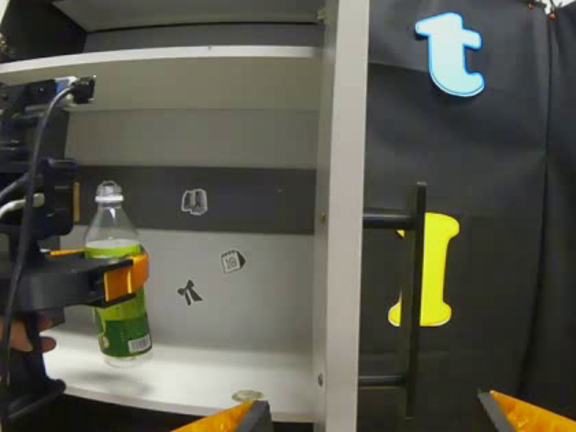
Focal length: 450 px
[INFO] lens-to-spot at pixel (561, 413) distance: 90.6 centimeters
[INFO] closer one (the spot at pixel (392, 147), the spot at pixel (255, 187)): The spot at pixel (255, 187)
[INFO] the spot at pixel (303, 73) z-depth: 53.9 centimeters
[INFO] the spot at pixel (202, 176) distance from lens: 78.7 centimeters
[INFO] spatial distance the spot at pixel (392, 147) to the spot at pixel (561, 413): 94.6 centimeters
